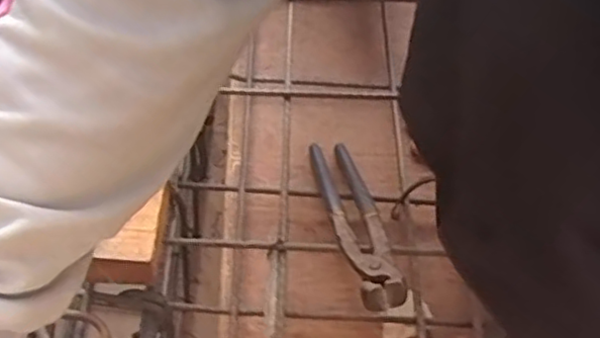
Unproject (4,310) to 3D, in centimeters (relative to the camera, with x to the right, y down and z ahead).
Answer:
(-13.1, 6.2, 28.5)

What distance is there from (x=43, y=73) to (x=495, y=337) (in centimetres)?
39.6

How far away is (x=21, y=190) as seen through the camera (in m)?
0.277

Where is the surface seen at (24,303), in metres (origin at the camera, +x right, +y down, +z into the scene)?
(-0.125, 0.061, 0.292)

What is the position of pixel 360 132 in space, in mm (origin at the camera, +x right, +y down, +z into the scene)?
(61, -37, 707)

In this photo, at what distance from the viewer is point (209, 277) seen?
2.635 ft

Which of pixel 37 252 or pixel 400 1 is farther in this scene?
pixel 400 1

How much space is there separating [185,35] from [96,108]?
0.048 m

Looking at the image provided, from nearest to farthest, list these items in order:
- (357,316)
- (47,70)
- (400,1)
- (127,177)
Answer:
(47,70) → (127,177) → (357,316) → (400,1)

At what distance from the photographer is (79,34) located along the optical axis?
0.266m

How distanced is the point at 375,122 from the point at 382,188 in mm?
84

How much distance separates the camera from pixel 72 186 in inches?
11.32

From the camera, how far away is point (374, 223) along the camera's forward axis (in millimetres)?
546

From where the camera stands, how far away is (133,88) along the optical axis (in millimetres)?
280

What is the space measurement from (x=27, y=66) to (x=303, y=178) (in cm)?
41.3

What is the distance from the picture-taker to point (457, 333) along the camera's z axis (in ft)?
1.778

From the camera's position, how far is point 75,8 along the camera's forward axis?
0.862 ft

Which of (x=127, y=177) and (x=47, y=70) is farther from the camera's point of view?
(x=127, y=177)

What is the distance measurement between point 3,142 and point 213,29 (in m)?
0.100

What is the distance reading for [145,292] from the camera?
512 mm

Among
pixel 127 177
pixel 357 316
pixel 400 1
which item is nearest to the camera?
pixel 127 177

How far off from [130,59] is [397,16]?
550mm

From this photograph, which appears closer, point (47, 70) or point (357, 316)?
point (47, 70)
